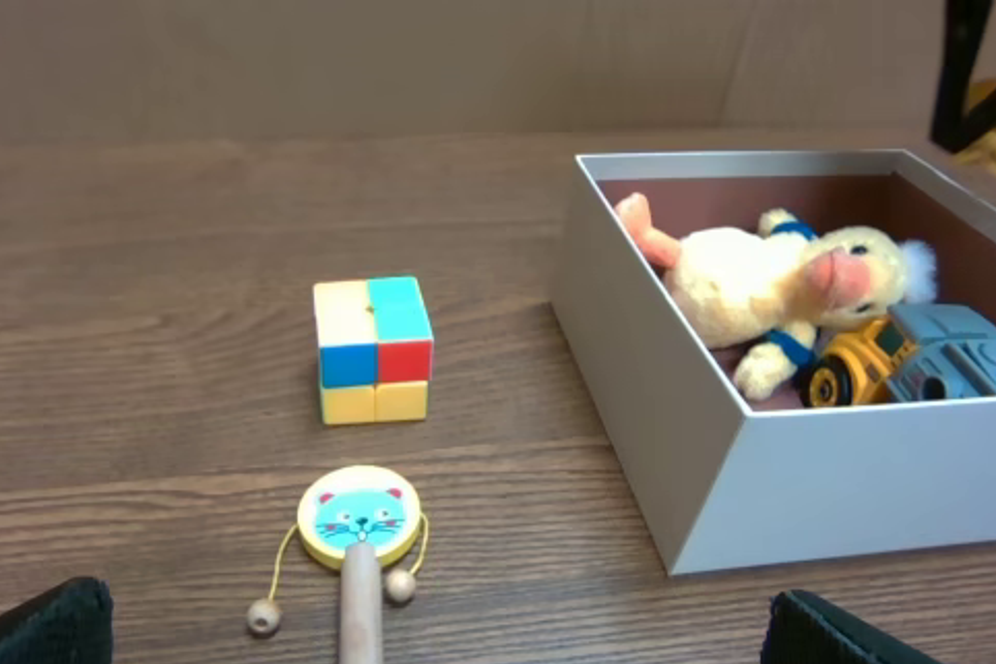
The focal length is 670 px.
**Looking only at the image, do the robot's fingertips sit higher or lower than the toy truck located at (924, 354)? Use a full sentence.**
In the image, the robot's fingertips appear lower than the toy truck located at (924, 354).

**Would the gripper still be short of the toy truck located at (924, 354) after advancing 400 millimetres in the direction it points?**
no

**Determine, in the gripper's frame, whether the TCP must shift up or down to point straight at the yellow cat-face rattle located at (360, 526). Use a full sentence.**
To aim directly at the yellow cat-face rattle located at (360, 526), the end effector must shift, in its own frame, down.

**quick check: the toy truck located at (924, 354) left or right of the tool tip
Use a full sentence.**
To grasp the toy truck located at (924, 354), the jaws have to slide right.

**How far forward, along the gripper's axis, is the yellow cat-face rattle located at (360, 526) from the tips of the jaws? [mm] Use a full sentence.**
In the gripper's forward direction, the gap from the tips to the yellow cat-face rattle located at (360, 526) measures 142 millimetres.

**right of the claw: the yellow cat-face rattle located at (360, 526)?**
no

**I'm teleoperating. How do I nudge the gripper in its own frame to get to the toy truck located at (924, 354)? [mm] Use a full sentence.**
The fingertips will meet the toy truck located at (924, 354) after a gripper-frame move of 202 millimetres right, 42 millimetres down and 182 millimetres forward.

